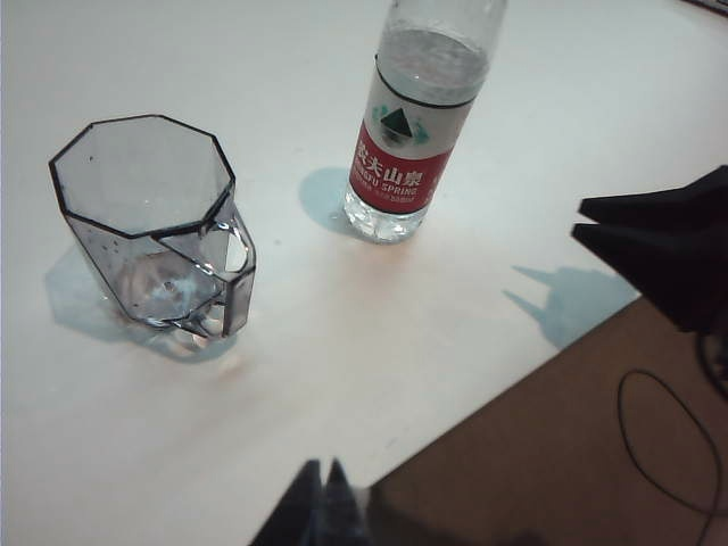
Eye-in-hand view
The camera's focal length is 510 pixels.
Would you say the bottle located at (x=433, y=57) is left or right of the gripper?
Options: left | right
right
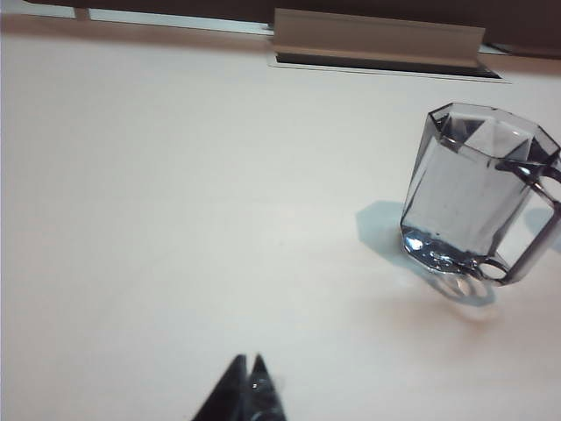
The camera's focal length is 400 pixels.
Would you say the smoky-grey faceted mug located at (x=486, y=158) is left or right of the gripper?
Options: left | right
right
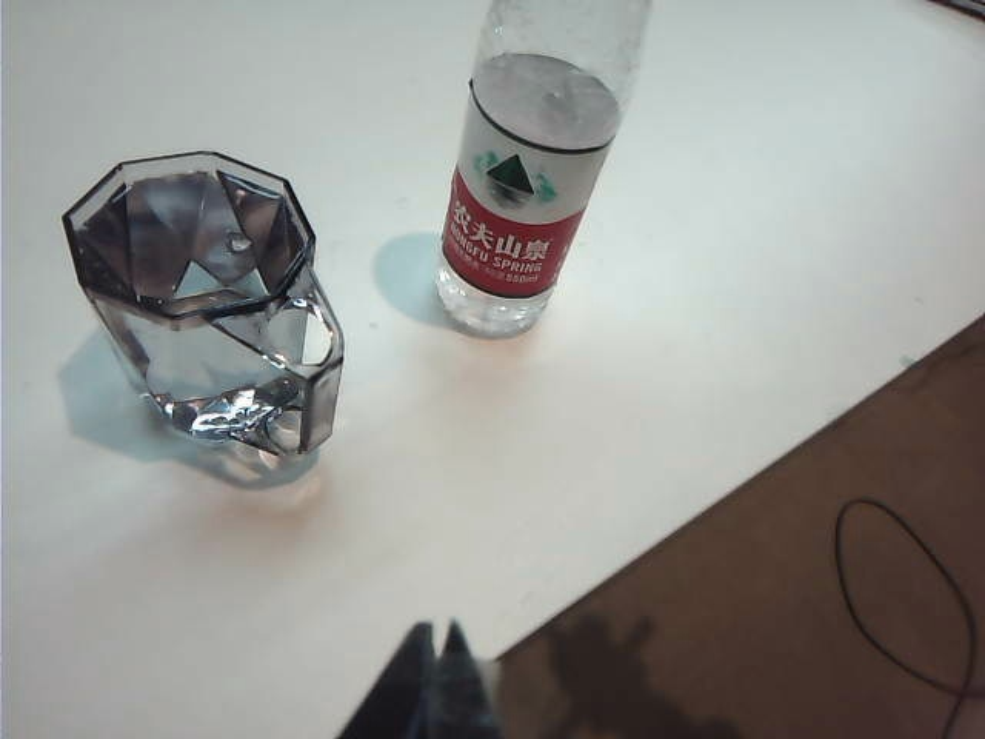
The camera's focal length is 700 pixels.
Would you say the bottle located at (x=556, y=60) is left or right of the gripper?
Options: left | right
right
